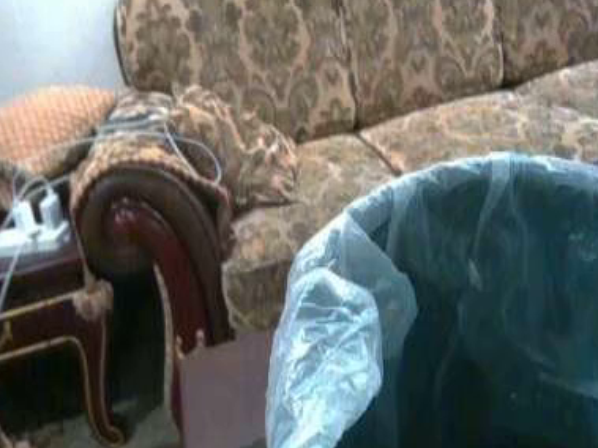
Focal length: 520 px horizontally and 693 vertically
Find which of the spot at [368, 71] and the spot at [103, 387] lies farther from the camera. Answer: the spot at [368, 71]
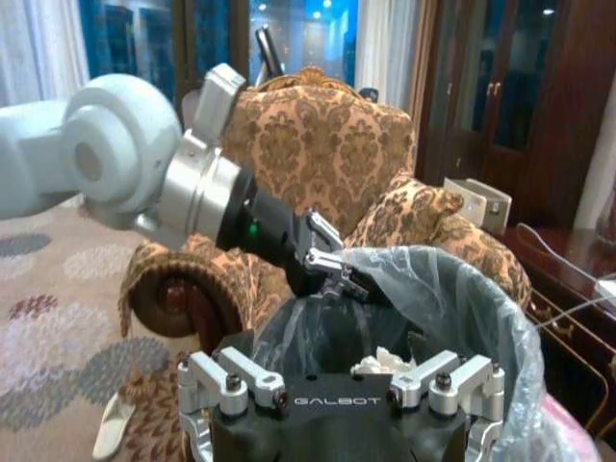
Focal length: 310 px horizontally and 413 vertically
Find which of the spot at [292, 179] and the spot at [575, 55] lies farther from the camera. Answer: the spot at [575, 55]
